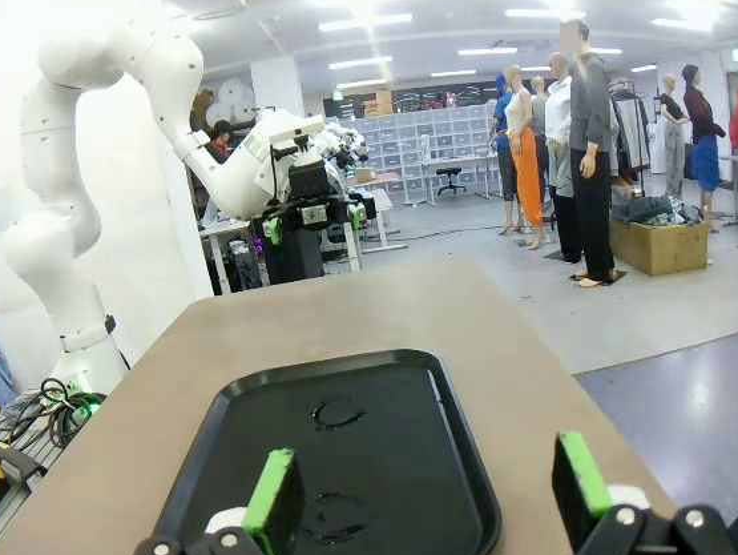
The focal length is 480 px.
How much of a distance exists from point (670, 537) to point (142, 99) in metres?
2.072

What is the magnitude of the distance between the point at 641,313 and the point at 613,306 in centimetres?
20.8

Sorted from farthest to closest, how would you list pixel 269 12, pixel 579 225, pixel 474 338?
pixel 269 12, pixel 579 225, pixel 474 338

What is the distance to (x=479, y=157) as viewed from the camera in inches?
229.75

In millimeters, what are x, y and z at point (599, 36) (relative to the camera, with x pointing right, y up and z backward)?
(3103, 3326, -5547)

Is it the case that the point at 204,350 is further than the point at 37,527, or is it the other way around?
the point at 204,350

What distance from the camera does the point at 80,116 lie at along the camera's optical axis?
1.683 metres

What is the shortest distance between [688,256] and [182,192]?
360.5cm

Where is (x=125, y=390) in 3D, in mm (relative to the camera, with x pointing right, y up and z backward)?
(-341, -154, -607)

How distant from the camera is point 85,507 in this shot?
0.357m

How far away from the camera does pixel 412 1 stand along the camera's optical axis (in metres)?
4.459

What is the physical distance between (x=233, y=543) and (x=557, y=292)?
352.9 centimetres

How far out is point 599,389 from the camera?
6.706ft

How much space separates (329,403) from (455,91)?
18.998 ft

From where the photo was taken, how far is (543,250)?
4.407 meters

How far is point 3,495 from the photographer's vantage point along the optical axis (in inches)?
22.04

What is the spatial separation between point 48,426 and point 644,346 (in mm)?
2634

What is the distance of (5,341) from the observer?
191.7 cm

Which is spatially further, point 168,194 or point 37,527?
point 168,194

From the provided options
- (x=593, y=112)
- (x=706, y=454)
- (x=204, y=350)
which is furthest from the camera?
(x=593, y=112)

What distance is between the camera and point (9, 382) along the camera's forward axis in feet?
6.331

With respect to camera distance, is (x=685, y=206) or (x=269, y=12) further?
(x=269, y=12)

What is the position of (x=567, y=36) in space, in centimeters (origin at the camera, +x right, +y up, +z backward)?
(136.8, 169.9, -291.3)
